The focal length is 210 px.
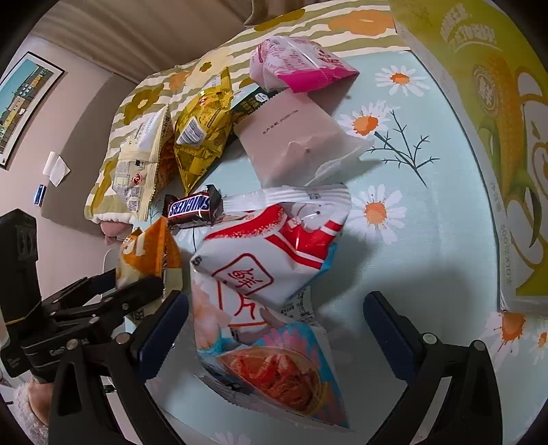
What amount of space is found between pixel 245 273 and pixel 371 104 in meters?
0.16

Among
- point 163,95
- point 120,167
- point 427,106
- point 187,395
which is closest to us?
point 427,106

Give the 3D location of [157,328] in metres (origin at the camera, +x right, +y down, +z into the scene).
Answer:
(-0.048, 0.039, 0.070)

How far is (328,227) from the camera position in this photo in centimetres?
8.3

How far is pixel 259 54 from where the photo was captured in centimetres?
14.0

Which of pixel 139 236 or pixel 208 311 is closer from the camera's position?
pixel 208 311

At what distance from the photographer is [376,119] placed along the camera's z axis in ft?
0.43

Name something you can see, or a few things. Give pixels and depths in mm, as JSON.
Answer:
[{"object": "desk", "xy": [428, 240], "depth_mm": 100}]

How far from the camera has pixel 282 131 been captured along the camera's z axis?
0.412 ft

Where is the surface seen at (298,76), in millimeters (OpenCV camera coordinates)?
(18, -117, 123)

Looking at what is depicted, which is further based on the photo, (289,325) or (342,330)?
(342,330)

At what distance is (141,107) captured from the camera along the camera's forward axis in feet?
2.66

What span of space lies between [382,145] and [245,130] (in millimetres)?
103

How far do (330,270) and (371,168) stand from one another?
74 millimetres

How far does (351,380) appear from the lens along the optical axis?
0.327ft

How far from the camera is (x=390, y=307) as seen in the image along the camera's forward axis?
0.273 feet

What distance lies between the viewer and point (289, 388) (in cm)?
6.1
